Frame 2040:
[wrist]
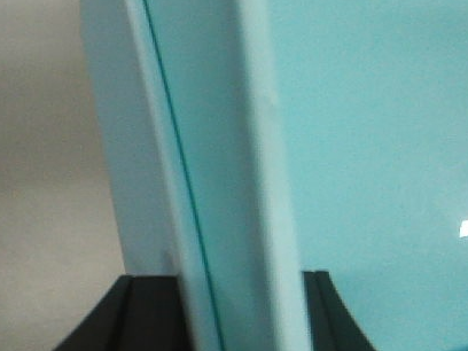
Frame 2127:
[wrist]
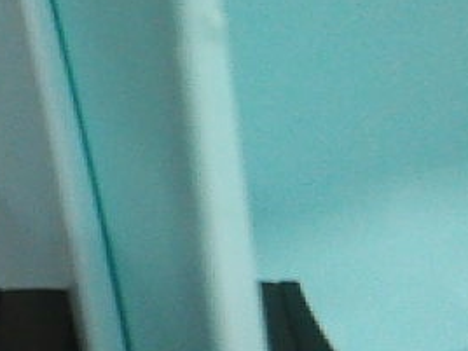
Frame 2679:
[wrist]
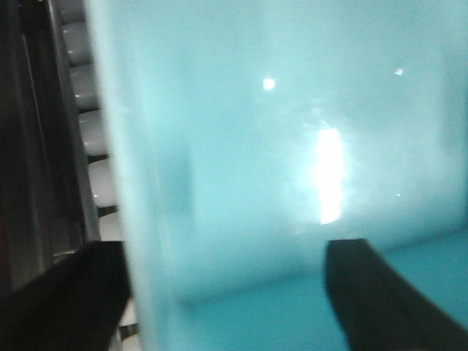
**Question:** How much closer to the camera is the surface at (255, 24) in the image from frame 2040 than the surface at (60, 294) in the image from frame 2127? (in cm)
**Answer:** 2.5

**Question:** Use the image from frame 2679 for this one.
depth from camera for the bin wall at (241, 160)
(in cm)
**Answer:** 20.7

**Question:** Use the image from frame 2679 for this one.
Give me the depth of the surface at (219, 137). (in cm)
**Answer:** 20.5

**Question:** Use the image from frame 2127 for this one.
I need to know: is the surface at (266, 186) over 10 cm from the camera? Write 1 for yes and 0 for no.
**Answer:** 1

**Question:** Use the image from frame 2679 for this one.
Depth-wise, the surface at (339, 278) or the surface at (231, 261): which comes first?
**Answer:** surface at (339, 278)

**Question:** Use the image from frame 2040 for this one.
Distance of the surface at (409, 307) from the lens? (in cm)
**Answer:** 19.0

